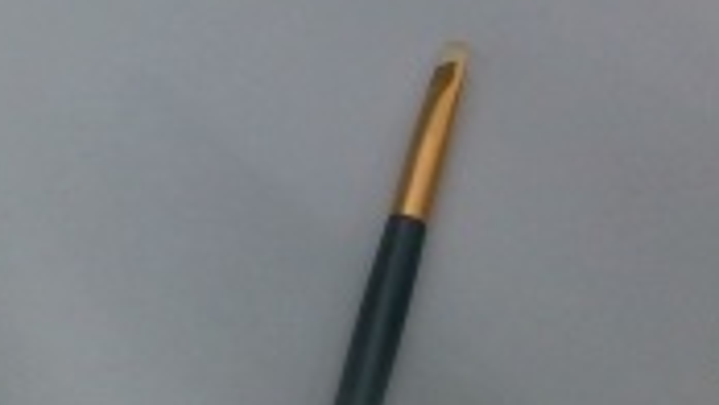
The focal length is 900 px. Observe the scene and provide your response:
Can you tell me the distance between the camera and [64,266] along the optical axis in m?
0.163

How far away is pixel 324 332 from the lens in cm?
16.2

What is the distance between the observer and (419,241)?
167 millimetres

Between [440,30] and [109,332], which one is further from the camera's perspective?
[440,30]

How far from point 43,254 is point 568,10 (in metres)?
0.118

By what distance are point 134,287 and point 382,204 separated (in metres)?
0.049

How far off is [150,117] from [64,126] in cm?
1.8

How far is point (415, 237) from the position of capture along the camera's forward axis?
0.166 meters

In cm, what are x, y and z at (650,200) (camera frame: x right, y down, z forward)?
(5.3, -0.1, 17.8)

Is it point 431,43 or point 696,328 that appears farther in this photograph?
point 431,43

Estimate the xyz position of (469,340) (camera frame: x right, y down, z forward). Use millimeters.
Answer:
(18, 24, 164)

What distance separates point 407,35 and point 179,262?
0.222ft

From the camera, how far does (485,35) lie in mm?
191

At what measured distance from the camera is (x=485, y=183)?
0.177 meters

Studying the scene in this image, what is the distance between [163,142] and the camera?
0.175 m

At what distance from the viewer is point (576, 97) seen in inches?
7.33

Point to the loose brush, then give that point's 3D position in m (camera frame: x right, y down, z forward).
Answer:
(373, 328), at (0.002, 0.022, 0.159)
